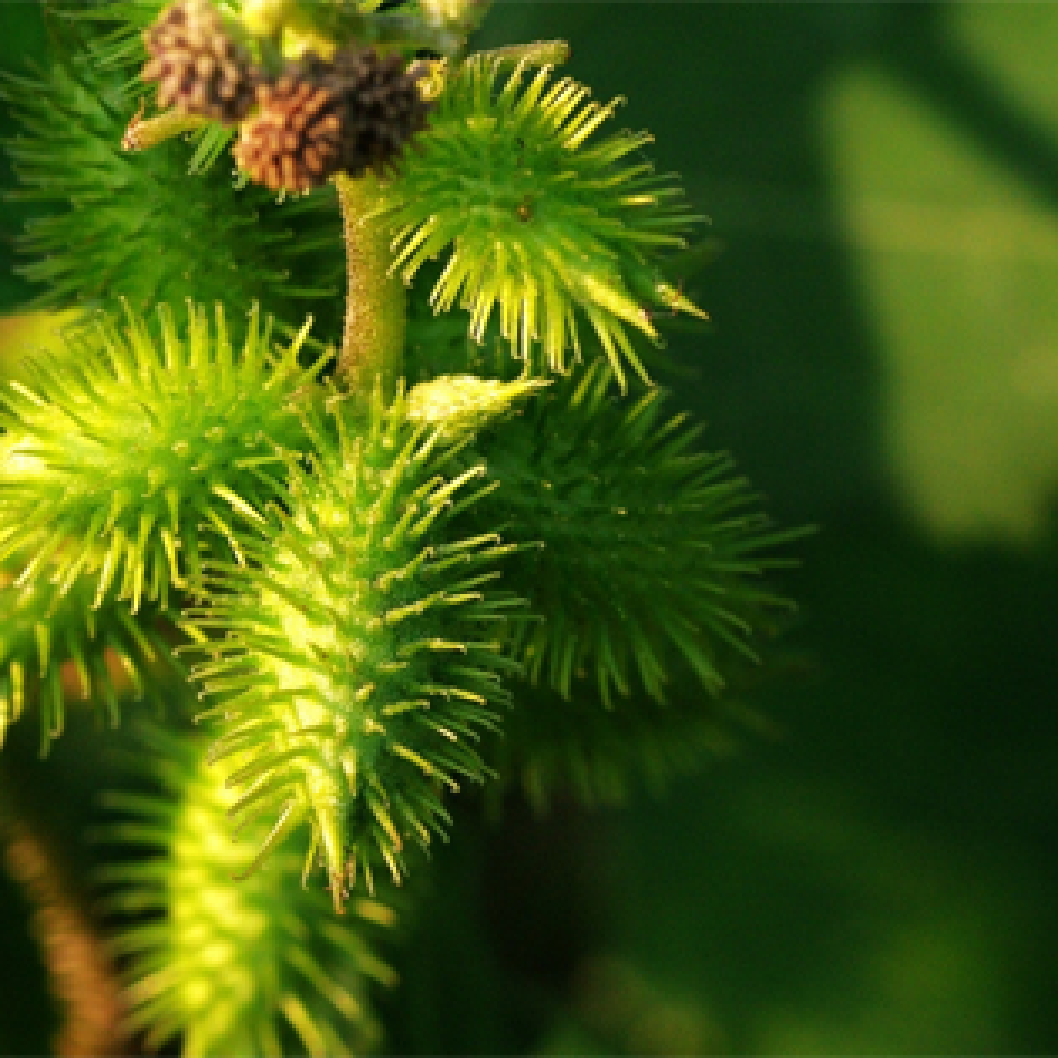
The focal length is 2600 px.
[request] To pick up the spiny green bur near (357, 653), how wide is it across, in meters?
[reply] 0.013 meters
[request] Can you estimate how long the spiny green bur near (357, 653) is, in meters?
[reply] 0.022 meters
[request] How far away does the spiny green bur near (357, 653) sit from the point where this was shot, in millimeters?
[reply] 112 millimeters
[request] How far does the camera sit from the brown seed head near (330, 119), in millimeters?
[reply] 105 millimeters
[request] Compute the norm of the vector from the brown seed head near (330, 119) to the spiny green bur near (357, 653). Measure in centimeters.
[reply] 2.3 centimeters
